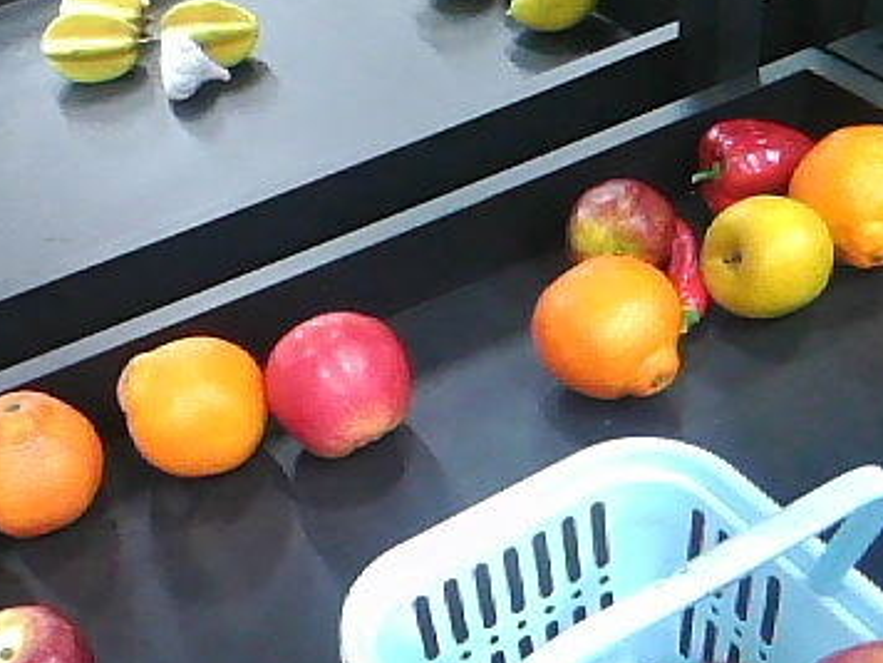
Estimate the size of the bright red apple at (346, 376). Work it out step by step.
Real size ≈ 9.3 cm
Edge pixels: (274, 415), (403, 346)
Size in pixels = sqrt((403 - 274)^2 + (415 - 346)^2) = 146 px
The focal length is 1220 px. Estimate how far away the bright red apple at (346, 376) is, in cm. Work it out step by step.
Distance = focal length * real size / size in pixels = 1220 * 9.3 / 146 = 77.7 cm
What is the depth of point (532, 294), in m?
0.907
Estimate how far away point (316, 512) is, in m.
0.782
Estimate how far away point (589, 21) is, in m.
1.178
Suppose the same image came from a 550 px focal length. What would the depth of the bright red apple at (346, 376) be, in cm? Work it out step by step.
Distance = focal length * real size / size in pixels = 550 * 9.3 / 146 = 35.0 cm
